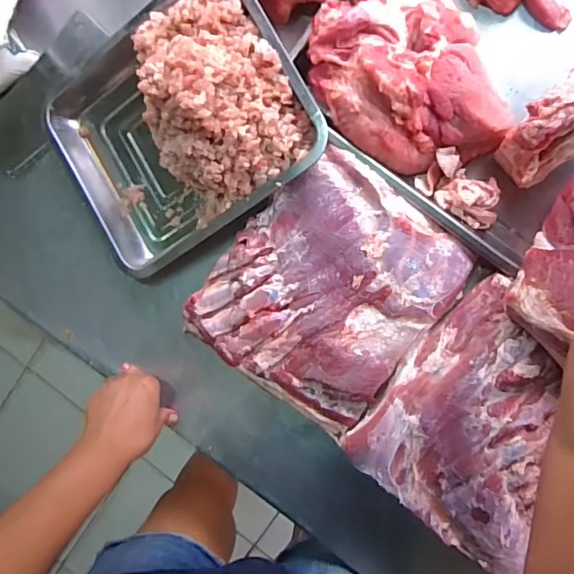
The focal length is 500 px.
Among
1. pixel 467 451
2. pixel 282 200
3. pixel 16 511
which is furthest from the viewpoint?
pixel 282 200

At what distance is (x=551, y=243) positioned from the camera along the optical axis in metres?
0.49

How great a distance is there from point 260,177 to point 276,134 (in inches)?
2.02

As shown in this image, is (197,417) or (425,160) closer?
(425,160)

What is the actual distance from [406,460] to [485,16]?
1.668 ft

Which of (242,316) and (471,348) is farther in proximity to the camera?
(242,316)

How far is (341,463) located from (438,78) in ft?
1.52

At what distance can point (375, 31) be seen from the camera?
1.753 feet

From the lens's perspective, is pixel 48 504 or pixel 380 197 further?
pixel 380 197

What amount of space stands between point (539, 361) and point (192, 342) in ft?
1.34

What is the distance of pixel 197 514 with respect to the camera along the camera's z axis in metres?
0.79

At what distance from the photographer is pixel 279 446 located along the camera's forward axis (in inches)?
24.27

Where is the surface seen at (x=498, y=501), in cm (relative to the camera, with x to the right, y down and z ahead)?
(21.9, 22.2, 49.8)

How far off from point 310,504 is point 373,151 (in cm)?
43.2

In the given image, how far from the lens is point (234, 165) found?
1.779 ft

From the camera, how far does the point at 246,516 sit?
134.6cm

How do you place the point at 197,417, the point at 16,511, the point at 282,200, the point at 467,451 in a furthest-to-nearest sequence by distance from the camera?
the point at 197,417, the point at 282,200, the point at 467,451, the point at 16,511

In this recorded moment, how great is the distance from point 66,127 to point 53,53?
0.348 feet

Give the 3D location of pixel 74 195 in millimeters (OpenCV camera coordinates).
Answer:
(-263, -115, 646)

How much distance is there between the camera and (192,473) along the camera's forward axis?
87.0 centimetres

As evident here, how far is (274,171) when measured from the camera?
54.6 cm

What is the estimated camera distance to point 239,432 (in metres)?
0.63

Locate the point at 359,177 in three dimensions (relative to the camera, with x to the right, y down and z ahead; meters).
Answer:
(0.082, -0.122, 0.544)
